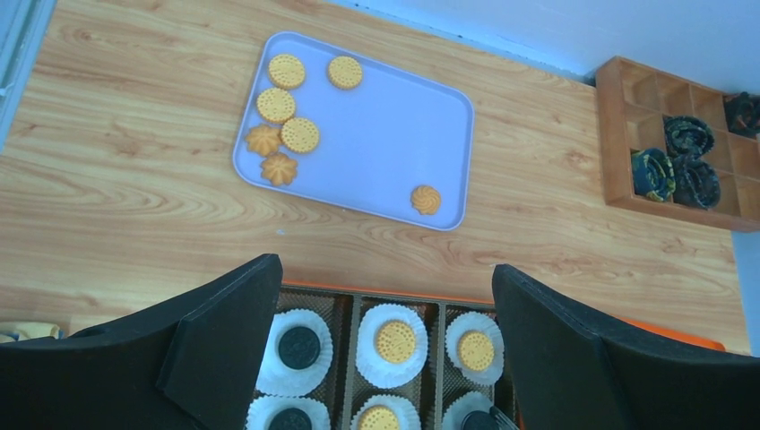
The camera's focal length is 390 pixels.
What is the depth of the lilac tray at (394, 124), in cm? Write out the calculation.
Physical span ≈ 31.1 cm
Edges: (248, 101), (469, 161)
Span in the image = √((469 − 248)² + (161 − 101)²) = 229 px
Distance = focal length × physical span / span in the image = 390 × 31.1 / 229 = 53.0 cm
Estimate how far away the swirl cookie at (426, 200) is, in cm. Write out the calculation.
Physical span ≈ 3.9 cm
Edges: (426, 185), (426, 214)
Span in the image = 214 − 185 = 29 px
Distance = focal length × physical span / span in the image = 390 × 3.9 / 29 = 52.4 cm
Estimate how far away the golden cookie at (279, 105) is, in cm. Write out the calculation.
Physical span ≈ 4.7 cm
Edges: (256, 105), (295, 105)
Span in the image = 295 − 256 = 39 px
Distance = focal length × physical span / span in the image = 390 × 4.7 / 39 = 47.0 cm
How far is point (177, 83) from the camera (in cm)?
46.2
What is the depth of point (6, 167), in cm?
38.9
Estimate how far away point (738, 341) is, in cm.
66.5
